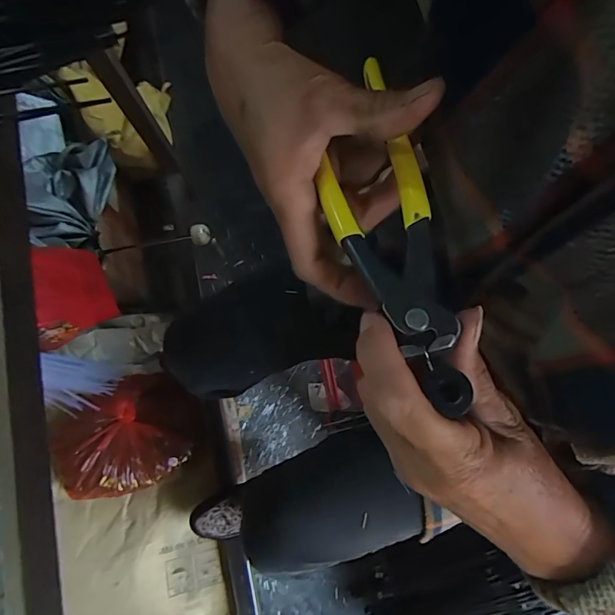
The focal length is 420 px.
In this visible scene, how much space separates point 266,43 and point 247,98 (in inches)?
1.11

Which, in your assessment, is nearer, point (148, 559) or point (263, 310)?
point (263, 310)

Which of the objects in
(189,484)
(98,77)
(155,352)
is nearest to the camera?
(98,77)

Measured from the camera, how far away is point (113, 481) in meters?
0.845

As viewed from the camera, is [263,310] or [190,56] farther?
[190,56]

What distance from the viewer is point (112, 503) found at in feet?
2.962

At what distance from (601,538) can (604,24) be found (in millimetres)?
206

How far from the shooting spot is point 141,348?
104.3 cm

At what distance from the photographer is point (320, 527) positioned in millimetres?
449

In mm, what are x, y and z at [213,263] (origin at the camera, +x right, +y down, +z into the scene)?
(-249, -117, 1113)

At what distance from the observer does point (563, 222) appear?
0.178 metres

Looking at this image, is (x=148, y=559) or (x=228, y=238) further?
(x=228, y=238)

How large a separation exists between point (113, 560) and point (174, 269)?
2.221ft

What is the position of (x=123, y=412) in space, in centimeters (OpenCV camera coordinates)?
(-38.3, 21.9, 87.8)

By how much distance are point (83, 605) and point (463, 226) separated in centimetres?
100.0

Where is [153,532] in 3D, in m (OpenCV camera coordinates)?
(-0.311, 0.454, 0.846)

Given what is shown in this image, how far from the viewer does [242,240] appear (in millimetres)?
1124

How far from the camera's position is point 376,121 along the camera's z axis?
0.171 metres

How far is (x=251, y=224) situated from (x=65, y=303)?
0.599 meters

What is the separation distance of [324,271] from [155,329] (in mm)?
901

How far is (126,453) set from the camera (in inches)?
34.07

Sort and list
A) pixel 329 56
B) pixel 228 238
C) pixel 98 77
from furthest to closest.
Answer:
pixel 228 238 > pixel 98 77 > pixel 329 56

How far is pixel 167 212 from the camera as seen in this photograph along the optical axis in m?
1.209
